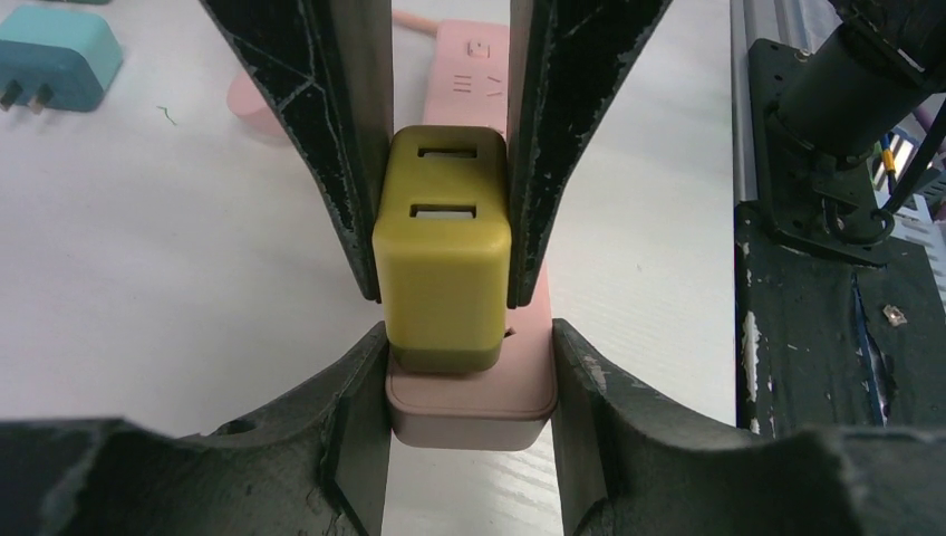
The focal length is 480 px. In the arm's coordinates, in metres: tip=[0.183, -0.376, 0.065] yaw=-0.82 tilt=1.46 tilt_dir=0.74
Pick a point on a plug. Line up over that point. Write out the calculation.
Plug: pixel (60, 50)
Where the gripper would land: (474, 329)
Gap right in the picture: about -0.190 m
Gap up in the picture: about 0.141 m
Picture right, in the arm's axes = (cos(yaw), sin(yaw)) = (cos(-0.82), sin(-0.82)) = (0.682, -0.731)
Picture up, in the arm's axes = (-sin(yaw), cos(yaw)) = (0.731, 0.682)
Move = gap right * picture right + gap up * picture up = -0.190 * (0.682, -0.731) + 0.141 * (0.731, 0.682) = (-0.027, 0.235) m
New position = tip + move = (0.183, -0.376) + (-0.027, 0.235) = (0.156, -0.141) m
Distance to move = sqrt((-0.027)^2 + 0.235^2) = 0.237 m
Lined up already (within 0.02 m)? 0.237 >= 0.02, so no
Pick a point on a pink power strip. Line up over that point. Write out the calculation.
Pink power strip: pixel (474, 412)
Where the gripper would land: (474, 329)
Gap right in the picture: about -0.002 m
Gap up in the picture: about -0.032 m
Picture right, in the arm's axes = (cos(yaw), sin(yaw)) = (cos(-0.82), sin(-0.82)) = (0.682, -0.731)
Picture up, in the arm's axes = (-sin(yaw), cos(yaw)) = (0.731, 0.682)
Move = gap right * picture right + gap up * picture up = -0.002 * (0.682, -0.731) + (-0.032) * (0.731, 0.682) = (-0.025, -0.020) m
New position = tip + move = (0.183, -0.376) + (-0.025, -0.020) = (0.158, -0.396) m
Distance to move = sqrt((-0.025)^2 + (-0.020)^2) = 0.032 m
Lined up already (within 0.02 m)? 0.032 >= 0.02, so no
